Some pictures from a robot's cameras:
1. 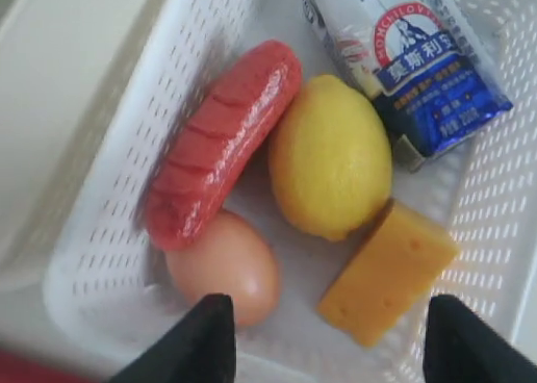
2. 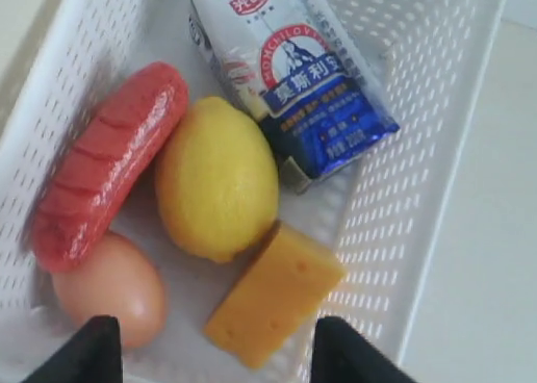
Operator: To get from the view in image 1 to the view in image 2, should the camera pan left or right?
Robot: right
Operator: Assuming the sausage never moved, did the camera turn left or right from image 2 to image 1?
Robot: left
